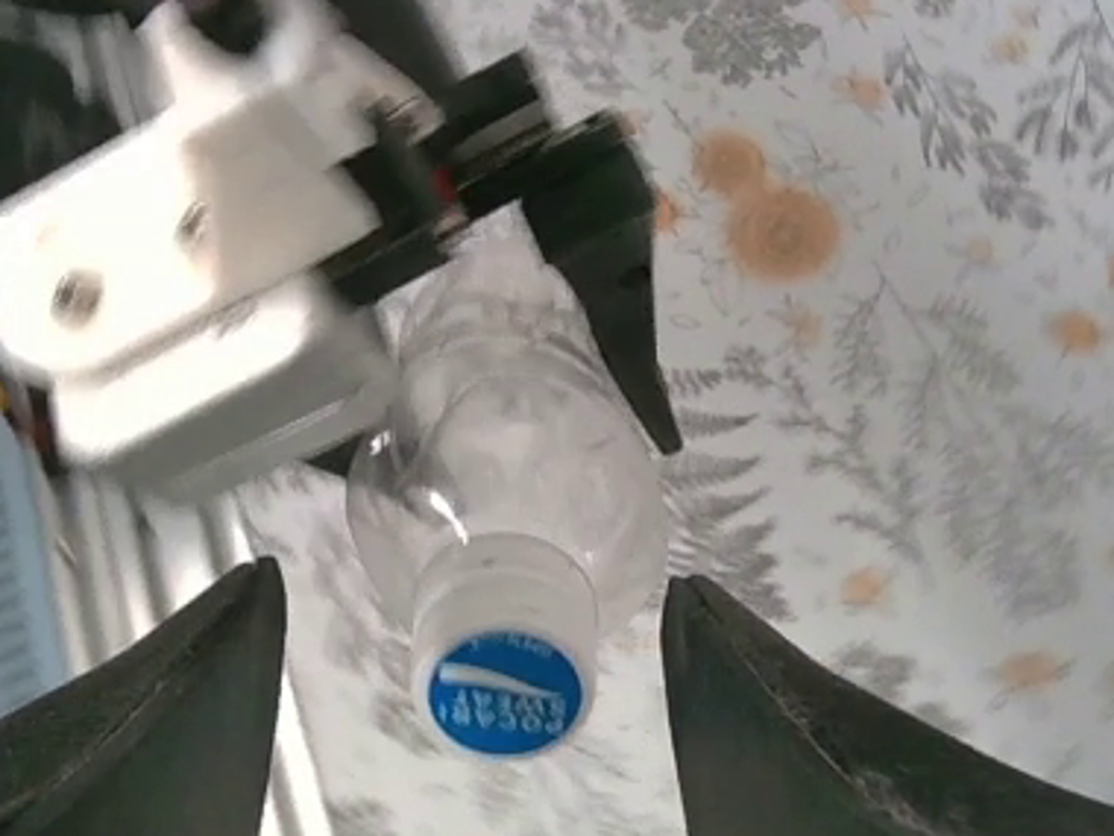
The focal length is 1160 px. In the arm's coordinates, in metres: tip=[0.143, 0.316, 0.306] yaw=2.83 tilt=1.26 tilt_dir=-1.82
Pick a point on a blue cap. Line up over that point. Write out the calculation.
Blue cap: at (505, 687)
Where the gripper would land: (518, 650)
Offset right in the image ~ -0.003 m
Offset up in the image ~ -0.005 m
Image right, in the arm's axes = (cos(yaw), sin(yaw)) = (cos(2.83), sin(2.83)) = (-0.952, 0.307)
Image up, in the arm's axes = (-sin(yaw), cos(yaw)) = (-0.307, -0.952)
Move = offset right * image right + offset up * image up = -0.003 * (-0.952, 0.307) + (-0.005) * (-0.307, -0.952) = (0.004, 0.004) m
New position = tip + move = (0.143, 0.316) + (0.004, 0.004) = (0.147, 0.320) m
Length of the move = sqrt(0.004**2 + 0.004**2) = 0.006 m
Lined up already (within 0.02 m)? 0.006 < 0.02, so yes
